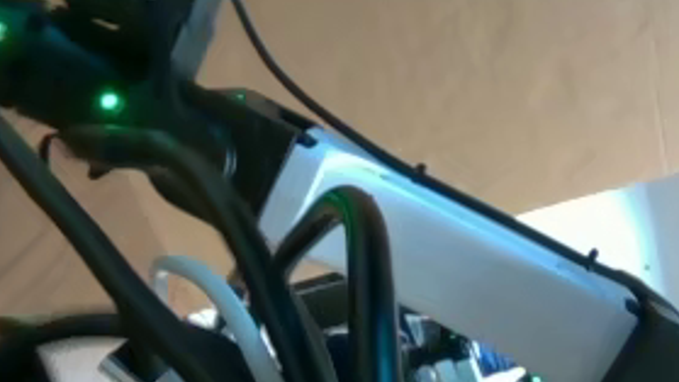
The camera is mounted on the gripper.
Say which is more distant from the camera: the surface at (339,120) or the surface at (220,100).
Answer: The surface at (339,120)
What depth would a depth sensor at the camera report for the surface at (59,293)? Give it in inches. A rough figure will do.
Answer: 28 inches
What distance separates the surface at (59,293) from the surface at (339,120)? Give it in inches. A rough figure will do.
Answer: 13 inches
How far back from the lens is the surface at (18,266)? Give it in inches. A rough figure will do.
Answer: 26 inches
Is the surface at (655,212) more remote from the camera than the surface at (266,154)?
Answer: Yes
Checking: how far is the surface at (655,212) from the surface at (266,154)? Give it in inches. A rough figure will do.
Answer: 162 inches
